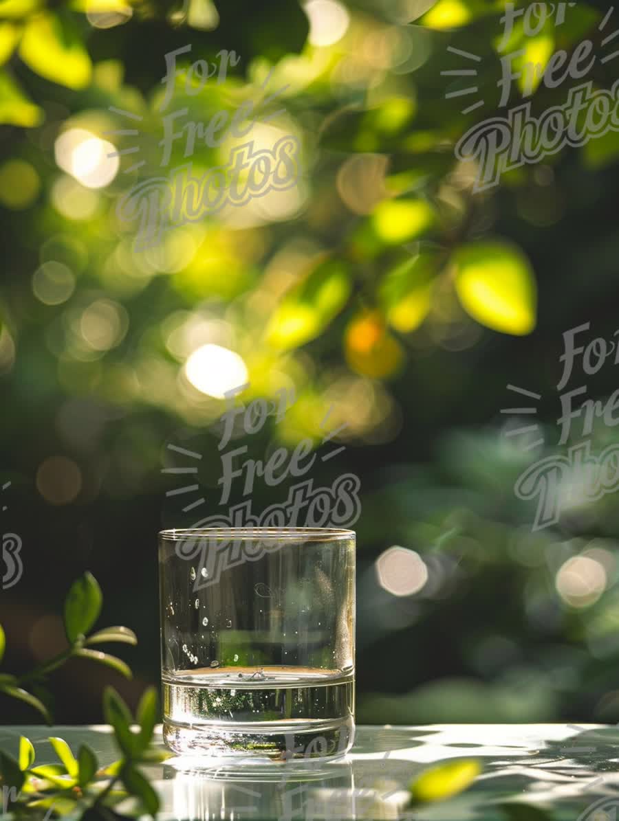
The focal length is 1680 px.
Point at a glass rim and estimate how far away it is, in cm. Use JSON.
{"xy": [259, 534], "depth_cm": 74.1}
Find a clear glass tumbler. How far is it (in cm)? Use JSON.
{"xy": [258, 641], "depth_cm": 70.2}
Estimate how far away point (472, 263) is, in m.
0.765
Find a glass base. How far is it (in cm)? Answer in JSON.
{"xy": [262, 740], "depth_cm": 70.9}
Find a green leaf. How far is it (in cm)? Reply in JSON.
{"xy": [496, 286], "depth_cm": 75.9}
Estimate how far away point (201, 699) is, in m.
0.714
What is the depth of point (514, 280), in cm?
75.6
